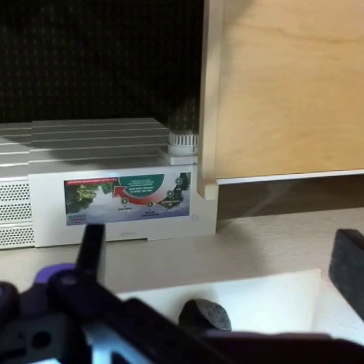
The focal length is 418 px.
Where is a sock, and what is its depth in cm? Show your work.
Pixel: (204, 315)
Endpoints: (178, 316), (227, 313)
Span in pixels = sqrt((227 - 178)^2 + (316 - 313)^2) = 49 px
Real span: about 6.3 cm
Distance = focal length * real span / span in pixels = 418 * 6.3 / 49 = 53.7 cm
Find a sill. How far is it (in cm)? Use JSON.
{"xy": [100, 147], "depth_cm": 78.5}
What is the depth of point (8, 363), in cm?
11.0
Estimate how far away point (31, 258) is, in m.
0.64
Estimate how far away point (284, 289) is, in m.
0.58
